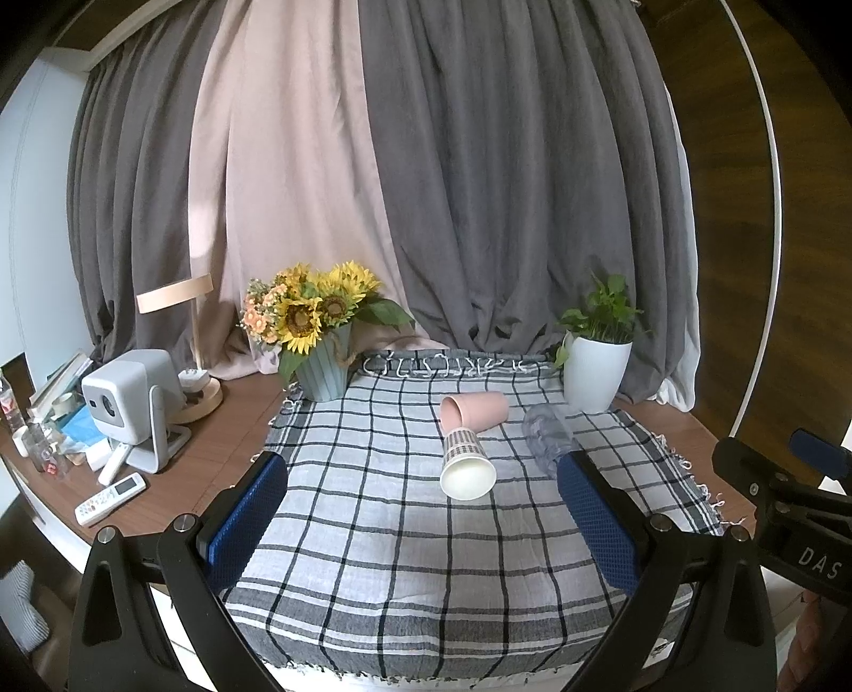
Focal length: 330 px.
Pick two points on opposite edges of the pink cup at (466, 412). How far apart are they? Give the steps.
Real size: about 12.2 cm
Endpoints: (439, 414), (508, 411)
Size in the image = sqrt((508 - 439)^2 + (414 - 411)^2) = 69 px
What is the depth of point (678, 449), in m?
0.459
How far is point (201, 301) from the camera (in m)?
0.689
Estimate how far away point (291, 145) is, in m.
0.556
